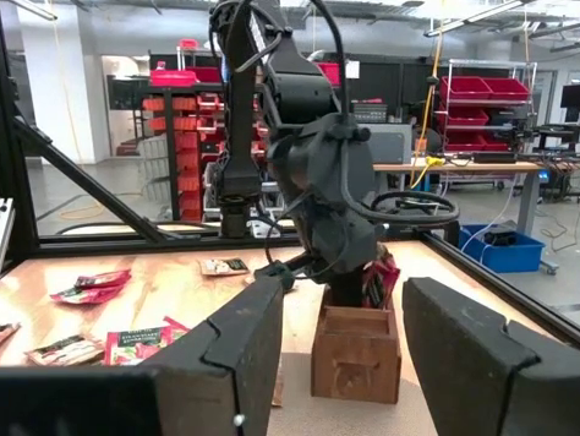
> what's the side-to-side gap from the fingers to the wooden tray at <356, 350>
My estimate is 3.7 centimetres to the right.
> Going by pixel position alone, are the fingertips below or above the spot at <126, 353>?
In the image, the fingertips are above the spot at <126, 353>.
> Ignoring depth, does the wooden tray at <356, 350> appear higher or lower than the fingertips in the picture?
The wooden tray at <356, 350> is lower in the picture.
